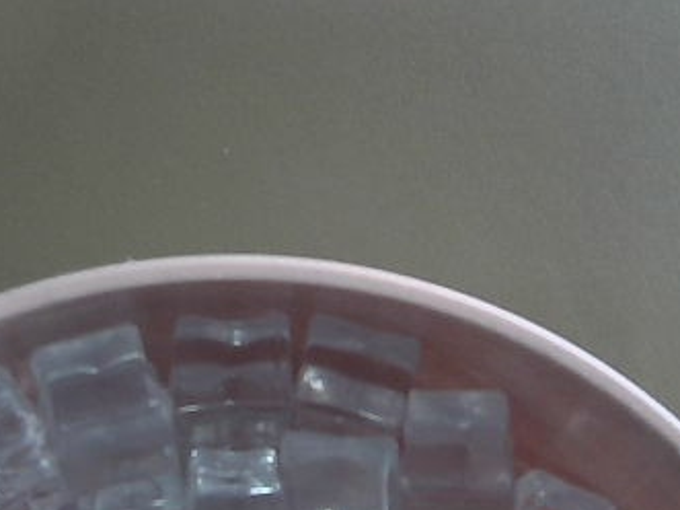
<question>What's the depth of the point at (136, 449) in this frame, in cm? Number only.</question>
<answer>18.5</answer>
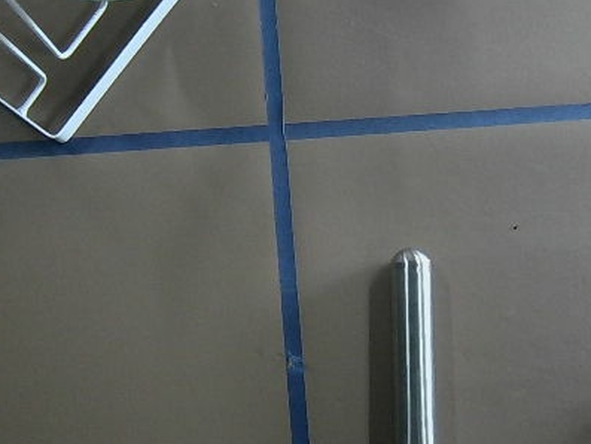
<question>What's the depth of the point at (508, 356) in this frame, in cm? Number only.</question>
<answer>39.2</answer>
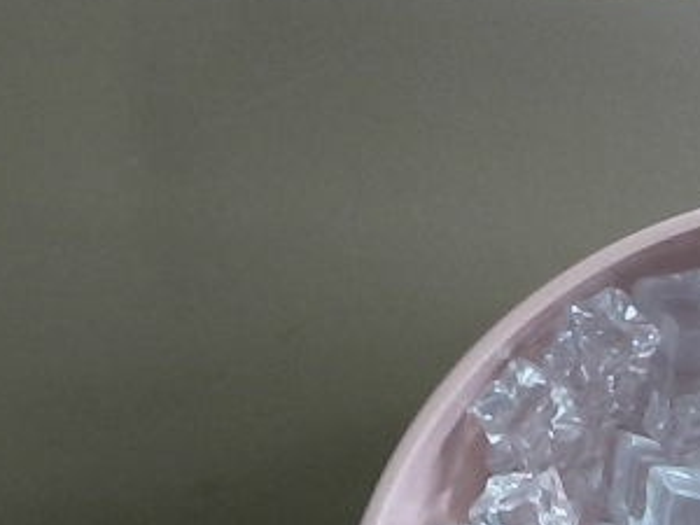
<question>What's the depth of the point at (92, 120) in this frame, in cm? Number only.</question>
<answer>31.4</answer>
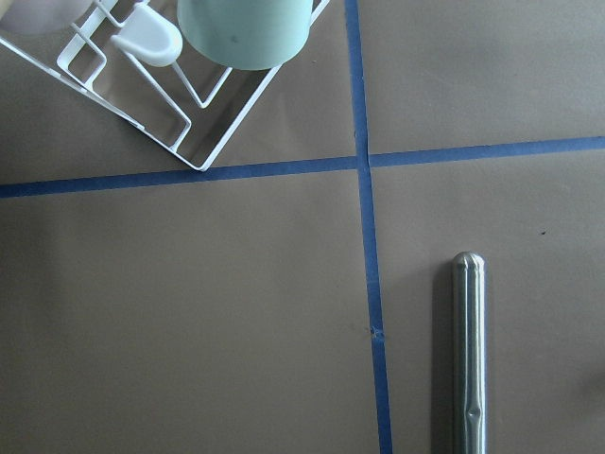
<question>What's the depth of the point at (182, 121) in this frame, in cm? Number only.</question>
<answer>32.8</answer>
